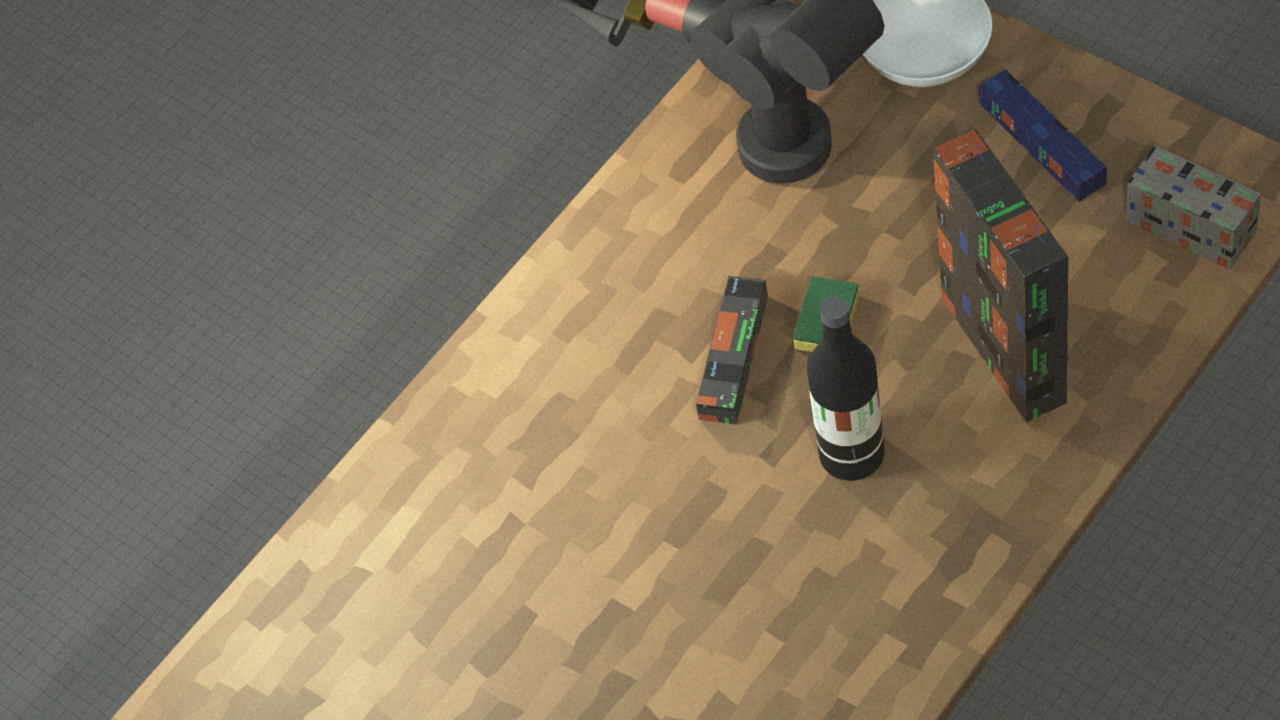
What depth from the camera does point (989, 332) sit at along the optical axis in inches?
118.87

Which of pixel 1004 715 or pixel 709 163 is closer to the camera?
pixel 709 163

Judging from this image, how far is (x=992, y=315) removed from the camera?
117.18 inches

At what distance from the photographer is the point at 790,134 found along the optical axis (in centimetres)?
322.7

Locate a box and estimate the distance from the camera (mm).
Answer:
(1002, 274), 2868 mm

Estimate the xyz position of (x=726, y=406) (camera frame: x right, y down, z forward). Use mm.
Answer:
(100, 54, 3065)

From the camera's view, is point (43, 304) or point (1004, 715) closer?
point (1004, 715)

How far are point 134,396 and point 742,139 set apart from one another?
1249 mm

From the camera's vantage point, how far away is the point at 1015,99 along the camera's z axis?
3.251 meters

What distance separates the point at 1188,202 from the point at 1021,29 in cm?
39.2

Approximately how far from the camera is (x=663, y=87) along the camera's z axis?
426.4 centimetres

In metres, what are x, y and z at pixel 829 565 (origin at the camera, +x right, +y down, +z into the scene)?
(0.213, 0.231, 2.977)

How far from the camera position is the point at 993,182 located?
2867 mm

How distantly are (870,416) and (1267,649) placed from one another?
95.4 cm

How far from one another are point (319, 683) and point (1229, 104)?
186.1cm

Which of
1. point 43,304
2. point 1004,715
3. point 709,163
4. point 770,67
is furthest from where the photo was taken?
point 43,304

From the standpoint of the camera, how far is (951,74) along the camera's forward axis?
10.703 ft

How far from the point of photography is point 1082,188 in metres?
3.180
